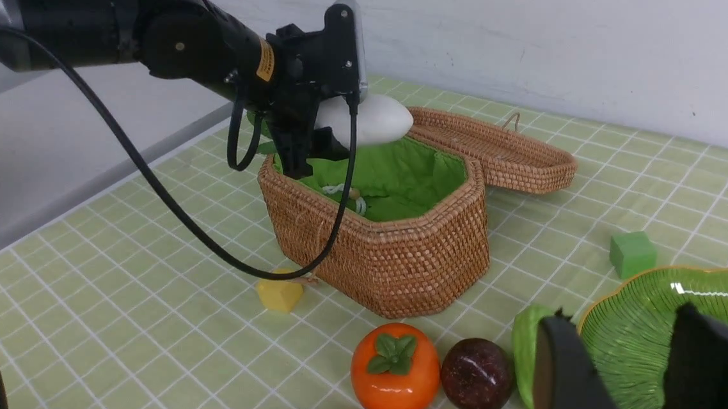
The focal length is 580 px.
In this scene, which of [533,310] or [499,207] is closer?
[533,310]

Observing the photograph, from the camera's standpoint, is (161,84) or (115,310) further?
(161,84)

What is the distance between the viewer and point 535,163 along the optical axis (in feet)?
2.467

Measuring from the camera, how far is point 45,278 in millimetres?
809

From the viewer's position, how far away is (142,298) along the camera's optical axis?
0.737m

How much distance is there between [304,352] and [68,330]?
30.7cm

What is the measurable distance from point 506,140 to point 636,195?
183 millimetres

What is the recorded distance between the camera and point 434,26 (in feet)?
3.289

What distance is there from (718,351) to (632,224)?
64.0 cm

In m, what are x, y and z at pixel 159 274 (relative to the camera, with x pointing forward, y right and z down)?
(0.770, -0.265, 0.091)

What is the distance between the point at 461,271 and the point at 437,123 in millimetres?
303

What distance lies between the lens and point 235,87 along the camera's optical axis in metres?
0.453

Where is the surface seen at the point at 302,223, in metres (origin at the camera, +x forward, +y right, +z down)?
(0.644, -0.068, 0.021)

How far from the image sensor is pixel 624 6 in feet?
2.502

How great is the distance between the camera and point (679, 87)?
0.774 meters

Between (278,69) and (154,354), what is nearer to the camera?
(278,69)

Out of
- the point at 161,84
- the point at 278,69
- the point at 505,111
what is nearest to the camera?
the point at 278,69

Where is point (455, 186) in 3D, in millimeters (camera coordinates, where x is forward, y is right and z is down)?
(655, 104, -20)

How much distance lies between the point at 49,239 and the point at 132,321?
27.7 cm

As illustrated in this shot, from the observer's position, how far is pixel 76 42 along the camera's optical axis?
36.9 cm

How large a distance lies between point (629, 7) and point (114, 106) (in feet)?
3.226

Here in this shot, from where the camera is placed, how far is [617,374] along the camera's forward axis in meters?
0.516

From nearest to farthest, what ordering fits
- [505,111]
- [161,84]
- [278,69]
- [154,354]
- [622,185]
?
1. [278,69]
2. [154,354]
3. [622,185]
4. [505,111]
5. [161,84]
